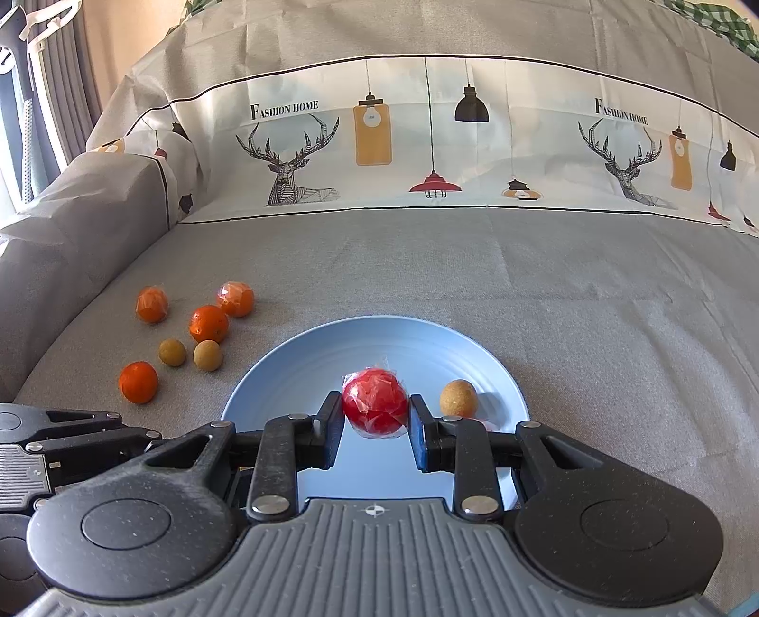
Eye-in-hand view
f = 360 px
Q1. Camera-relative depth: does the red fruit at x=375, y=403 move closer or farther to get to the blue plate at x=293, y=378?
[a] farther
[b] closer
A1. [a]

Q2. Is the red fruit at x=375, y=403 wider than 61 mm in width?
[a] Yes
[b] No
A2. [b]

